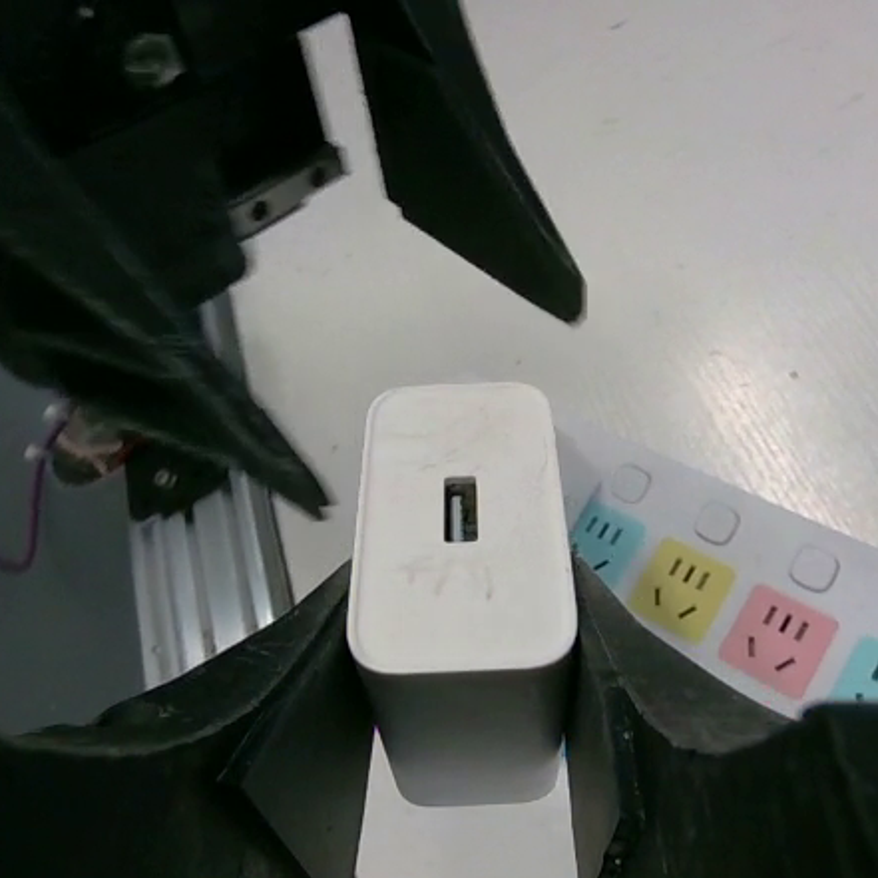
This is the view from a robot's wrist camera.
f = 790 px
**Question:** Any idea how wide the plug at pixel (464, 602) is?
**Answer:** roughly 3.1 cm

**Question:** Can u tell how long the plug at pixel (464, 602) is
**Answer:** roughly 7.9 cm

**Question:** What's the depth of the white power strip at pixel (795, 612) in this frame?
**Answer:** roughly 30.0 cm

